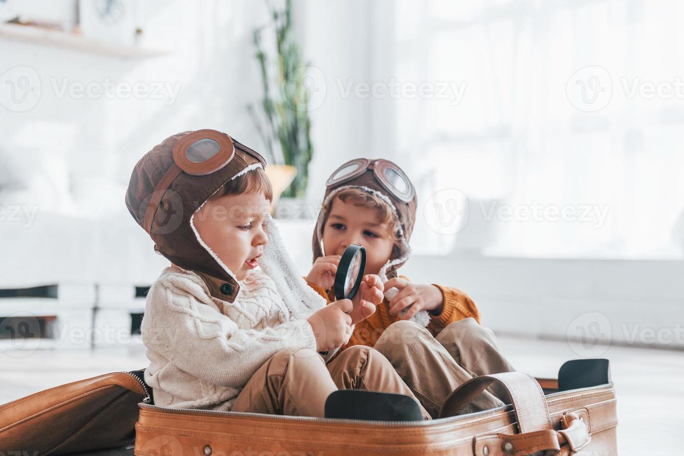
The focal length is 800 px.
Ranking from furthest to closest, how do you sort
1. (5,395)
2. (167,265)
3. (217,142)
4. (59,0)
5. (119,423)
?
(59,0)
(167,265)
(5,395)
(119,423)
(217,142)

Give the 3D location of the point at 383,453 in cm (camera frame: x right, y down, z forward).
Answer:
(5, 25, 87)

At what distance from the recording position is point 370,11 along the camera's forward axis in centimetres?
522

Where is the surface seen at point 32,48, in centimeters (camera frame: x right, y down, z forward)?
(-156, -90, 400)

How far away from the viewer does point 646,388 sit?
89.8 inches

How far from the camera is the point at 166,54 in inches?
175

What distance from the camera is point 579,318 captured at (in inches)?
146

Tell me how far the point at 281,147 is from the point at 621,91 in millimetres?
2056

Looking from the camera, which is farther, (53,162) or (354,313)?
(53,162)

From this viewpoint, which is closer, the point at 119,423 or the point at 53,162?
the point at 119,423

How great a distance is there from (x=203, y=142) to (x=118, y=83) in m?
3.46

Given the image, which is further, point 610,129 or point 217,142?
point 610,129

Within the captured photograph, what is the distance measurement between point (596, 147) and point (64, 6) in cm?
278

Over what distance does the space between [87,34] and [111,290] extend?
1537 mm

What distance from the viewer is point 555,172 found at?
4064 mm

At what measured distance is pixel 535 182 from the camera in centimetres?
414

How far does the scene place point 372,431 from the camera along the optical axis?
2.87ft

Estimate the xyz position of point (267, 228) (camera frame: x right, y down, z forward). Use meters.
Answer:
(-0.12, 0.00, 1.26)

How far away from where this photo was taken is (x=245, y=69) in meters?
4.88

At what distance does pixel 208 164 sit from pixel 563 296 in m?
3.00

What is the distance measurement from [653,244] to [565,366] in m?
2.62

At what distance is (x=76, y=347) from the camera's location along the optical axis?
314cm

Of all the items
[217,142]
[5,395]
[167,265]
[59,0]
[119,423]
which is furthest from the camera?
[59,0]
